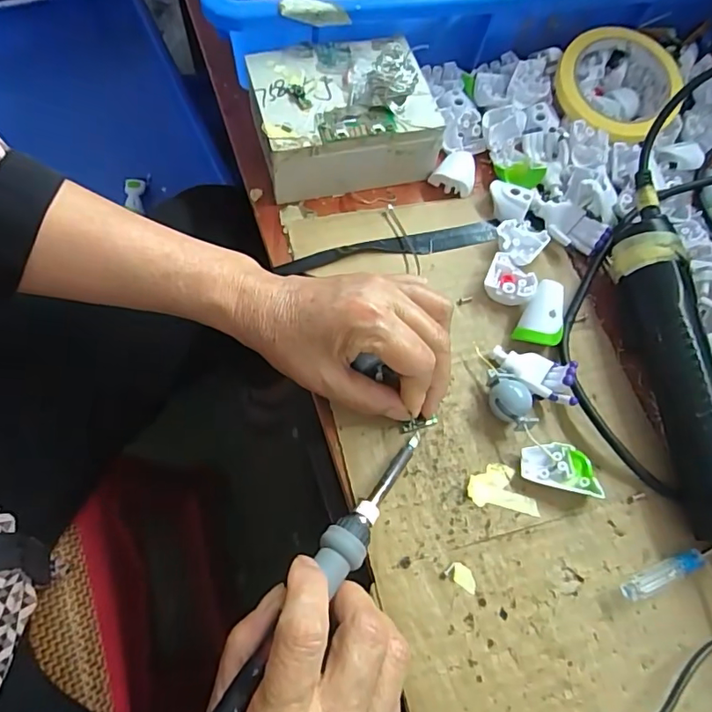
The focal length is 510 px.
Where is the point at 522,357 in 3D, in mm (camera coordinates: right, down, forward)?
(105, 1, 323)

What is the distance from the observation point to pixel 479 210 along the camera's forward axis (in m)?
0.38

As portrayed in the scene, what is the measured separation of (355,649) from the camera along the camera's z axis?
0.21 m

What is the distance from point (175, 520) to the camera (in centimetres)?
82.9

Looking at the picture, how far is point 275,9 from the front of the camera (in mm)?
342

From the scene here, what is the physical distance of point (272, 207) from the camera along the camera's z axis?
376 millimetres

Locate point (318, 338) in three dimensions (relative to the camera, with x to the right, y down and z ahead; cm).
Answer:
(-2.0, -0.9, 27.3)

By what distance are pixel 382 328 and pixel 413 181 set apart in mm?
174

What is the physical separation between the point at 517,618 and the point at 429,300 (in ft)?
0.58

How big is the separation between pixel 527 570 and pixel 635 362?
0.520 feet

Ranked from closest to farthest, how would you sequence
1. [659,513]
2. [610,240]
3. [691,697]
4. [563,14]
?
1. [691,697]
2. [659,513]
3. [610,240]
4. [563,14]

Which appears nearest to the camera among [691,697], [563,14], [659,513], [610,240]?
[691,697]

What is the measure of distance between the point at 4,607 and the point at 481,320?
1.115ft

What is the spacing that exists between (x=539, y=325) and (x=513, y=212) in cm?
9.2

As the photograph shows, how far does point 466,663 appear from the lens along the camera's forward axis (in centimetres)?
26.0

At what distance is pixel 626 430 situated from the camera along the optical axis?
318 mm

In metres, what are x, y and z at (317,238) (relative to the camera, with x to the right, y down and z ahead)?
(-0.027, -0.083, 0.359)

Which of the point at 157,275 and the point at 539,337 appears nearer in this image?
the point at 157,275

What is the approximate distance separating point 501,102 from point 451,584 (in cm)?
34.9

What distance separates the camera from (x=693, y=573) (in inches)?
11.02

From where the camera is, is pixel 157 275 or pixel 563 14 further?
pixel 563 14

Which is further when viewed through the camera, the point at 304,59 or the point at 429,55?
the point at 429,55

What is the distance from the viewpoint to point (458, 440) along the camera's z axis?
31.0cm
